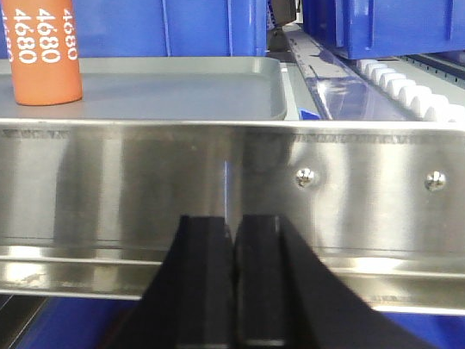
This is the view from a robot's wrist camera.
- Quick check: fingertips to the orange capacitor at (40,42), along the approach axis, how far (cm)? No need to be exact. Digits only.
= 19
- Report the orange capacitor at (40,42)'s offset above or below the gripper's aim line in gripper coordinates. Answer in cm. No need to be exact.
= up: 2
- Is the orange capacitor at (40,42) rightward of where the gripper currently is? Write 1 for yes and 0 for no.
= 0
